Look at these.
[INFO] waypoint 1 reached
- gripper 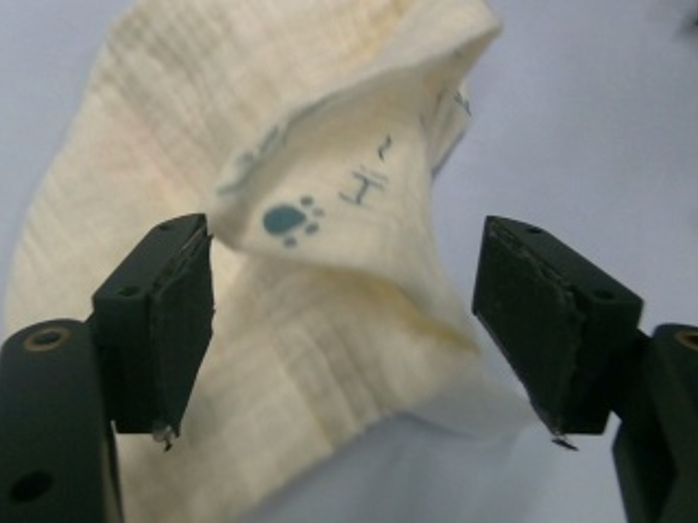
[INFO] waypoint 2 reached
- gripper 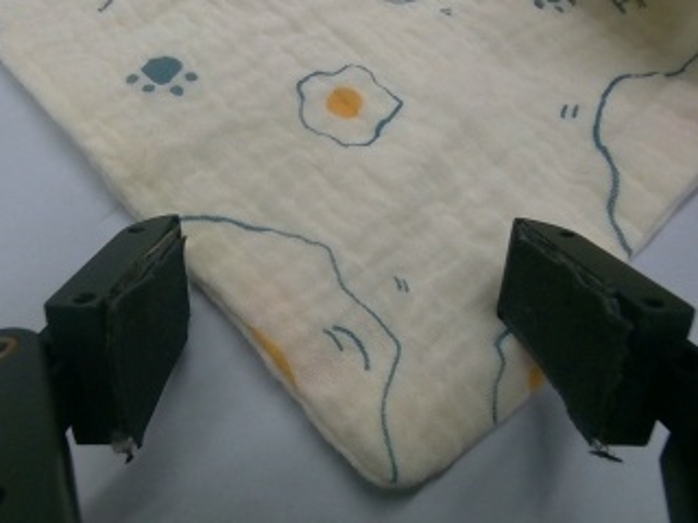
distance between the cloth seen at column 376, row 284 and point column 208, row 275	3.8 cm
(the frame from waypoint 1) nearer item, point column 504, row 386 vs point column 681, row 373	point column 681, row 373
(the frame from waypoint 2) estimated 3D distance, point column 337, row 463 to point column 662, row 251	9.2 cm
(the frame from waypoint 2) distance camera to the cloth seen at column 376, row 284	10.8 cm
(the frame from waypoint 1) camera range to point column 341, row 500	15.7 cm
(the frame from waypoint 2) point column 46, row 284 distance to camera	10.1 cm
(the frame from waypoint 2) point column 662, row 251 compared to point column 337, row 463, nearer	point column 337, row 463
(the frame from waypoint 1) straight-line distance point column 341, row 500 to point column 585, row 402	10.5 cm
